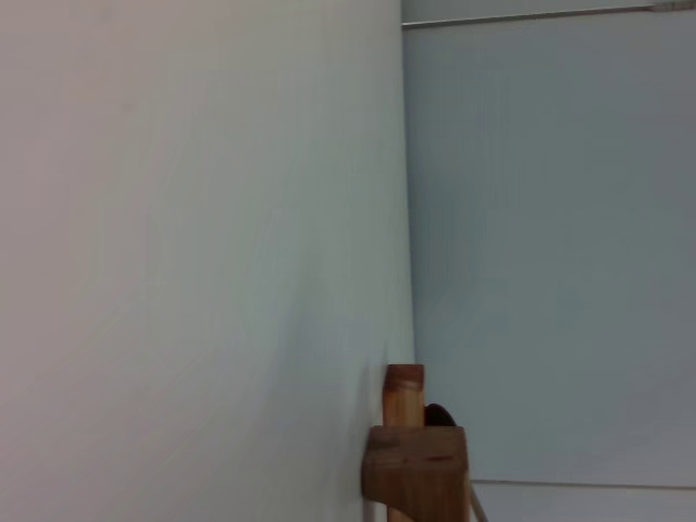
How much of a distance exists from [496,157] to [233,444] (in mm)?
412

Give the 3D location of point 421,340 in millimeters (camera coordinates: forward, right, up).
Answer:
(528, 64, -62)

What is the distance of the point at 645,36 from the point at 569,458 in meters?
0.334

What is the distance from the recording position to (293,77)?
10.8 cm

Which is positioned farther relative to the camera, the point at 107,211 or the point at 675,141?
the point at 675,141

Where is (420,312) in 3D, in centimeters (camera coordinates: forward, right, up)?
(51.7, 6.2, -3.8)

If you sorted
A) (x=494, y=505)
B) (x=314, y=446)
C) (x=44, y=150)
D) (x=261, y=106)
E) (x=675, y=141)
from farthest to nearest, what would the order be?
(x=494, y=505), (x=675, y=141), (x=314, y=446), (x=261, y=106), (x=44, y=150)

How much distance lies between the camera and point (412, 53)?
43.9cm

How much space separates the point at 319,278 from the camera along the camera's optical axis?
12.7 cm

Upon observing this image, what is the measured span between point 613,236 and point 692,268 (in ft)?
0.197

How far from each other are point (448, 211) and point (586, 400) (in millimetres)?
194

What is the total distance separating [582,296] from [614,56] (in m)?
0.170

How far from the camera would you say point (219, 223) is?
2.79 inches

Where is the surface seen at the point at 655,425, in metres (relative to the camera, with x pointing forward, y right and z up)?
(0.531, 0.249, -0.129)

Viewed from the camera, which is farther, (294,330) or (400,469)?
(400,469)

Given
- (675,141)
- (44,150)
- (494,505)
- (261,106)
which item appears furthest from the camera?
(494,505)

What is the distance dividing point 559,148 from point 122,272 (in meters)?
0.439

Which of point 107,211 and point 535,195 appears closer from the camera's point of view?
point 107,211

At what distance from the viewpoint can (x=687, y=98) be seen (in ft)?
1.398

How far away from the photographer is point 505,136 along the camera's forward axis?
451 mm

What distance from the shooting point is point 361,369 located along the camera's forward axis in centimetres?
18.6

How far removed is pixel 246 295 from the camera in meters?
0.080

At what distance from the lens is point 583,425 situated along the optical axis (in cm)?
54.0
